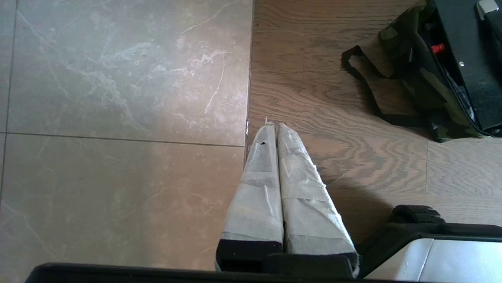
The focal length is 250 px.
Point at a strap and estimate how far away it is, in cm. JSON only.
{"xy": [400, 120], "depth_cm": 56.6}
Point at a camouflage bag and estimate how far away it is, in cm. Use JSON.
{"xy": [440, 99], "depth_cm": 48.4}
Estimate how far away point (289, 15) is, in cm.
61.9
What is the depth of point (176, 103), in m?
0.617
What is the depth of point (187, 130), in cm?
61.4
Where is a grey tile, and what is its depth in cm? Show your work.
Pixel: (131, 71)
Edges: (14, 59), (248, 72)
Size in pixels = sqrt((248 - 14)^2 + (72 - 59)^2) = 234 px
Real size: about 59.4 cm
Depth = focal length * real size / size in pixels = 250 * 59.4 / 234 = 63.5 cm
